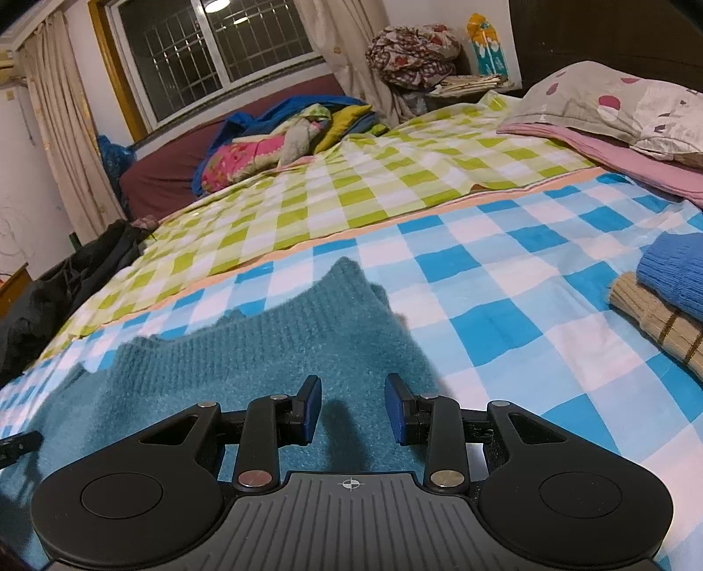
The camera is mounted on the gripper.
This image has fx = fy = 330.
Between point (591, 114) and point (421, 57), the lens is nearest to point (591, 114).
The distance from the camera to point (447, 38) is 126 centimeters.
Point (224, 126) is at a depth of 150 centimeters.
